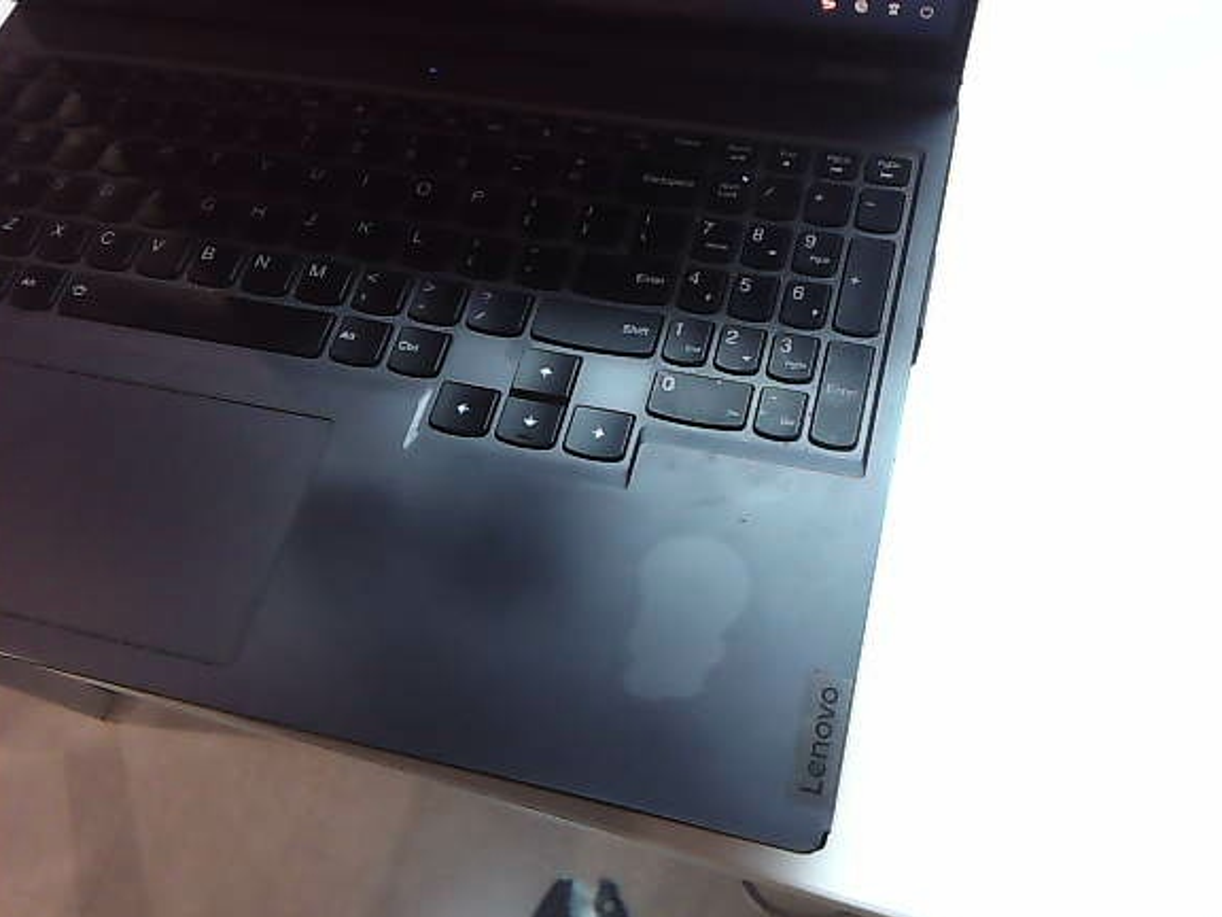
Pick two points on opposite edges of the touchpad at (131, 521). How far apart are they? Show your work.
Real size ≈ 7.8 cm
Opposite edges: (110, 637), (157, 389)
Size in pixels = sqrt((157 - 110)^2 + (637 - 389)^2) = 252 px
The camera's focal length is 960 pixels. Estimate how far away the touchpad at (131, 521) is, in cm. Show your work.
Distance from the camera = focal length * real size / size in pixels = 960 * 7.8 / 252 = 29.7 cm
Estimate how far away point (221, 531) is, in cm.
27.7
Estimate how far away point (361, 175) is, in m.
0.33
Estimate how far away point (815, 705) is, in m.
0.24
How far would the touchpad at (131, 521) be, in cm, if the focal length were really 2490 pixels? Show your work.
Distance from the camera = focal length * real size / size in pixels = 2490 * 7.8 / 252 = 77.1 cm
